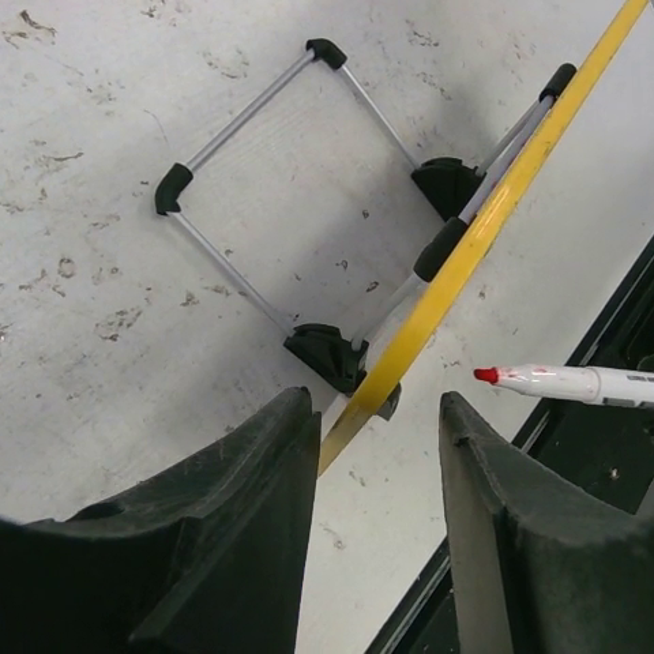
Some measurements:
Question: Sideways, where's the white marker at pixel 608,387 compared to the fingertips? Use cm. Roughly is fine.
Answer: Best guess: 6 cm right.

